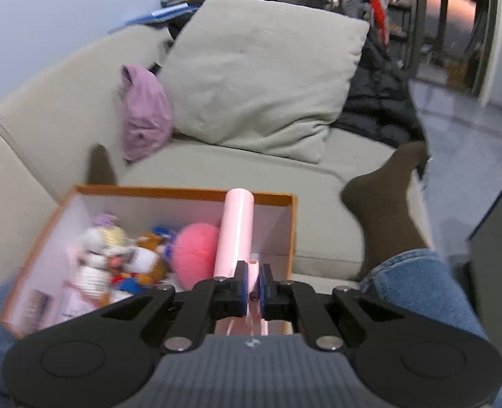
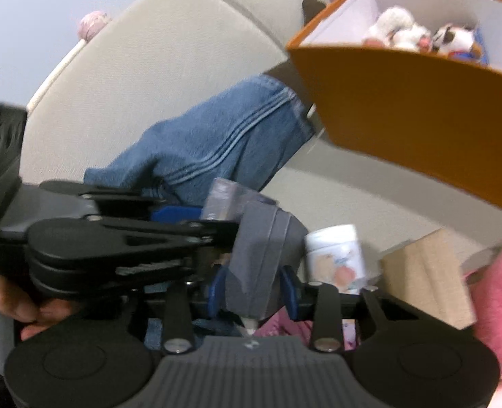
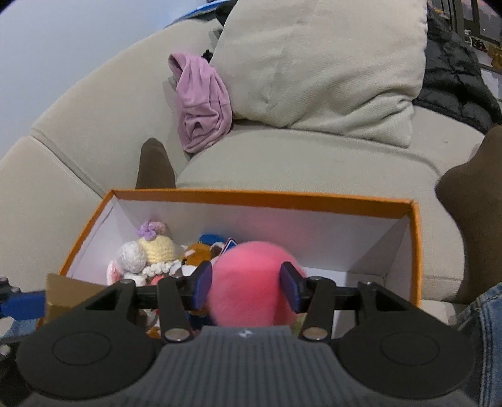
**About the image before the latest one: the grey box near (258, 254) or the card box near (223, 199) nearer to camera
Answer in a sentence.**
The nearer one is the grey box.

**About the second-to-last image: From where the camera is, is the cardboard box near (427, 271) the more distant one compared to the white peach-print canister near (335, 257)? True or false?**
false

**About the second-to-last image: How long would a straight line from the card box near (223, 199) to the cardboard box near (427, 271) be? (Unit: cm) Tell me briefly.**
Just about 15.0 centimetres.

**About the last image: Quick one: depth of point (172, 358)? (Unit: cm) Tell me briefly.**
Estimated at 4.3 centimetres.

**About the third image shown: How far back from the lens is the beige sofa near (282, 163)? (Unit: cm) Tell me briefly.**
Close to 33.2 centimetres.

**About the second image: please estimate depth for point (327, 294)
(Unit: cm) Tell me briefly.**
About 8.9 centimetres from the camera.

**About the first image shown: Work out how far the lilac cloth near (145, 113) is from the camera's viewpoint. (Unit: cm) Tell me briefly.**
About 47.3 centimetres.

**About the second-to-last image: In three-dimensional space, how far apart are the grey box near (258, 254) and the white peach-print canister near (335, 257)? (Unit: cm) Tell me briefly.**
Somewhere around 6.4 centimetres.

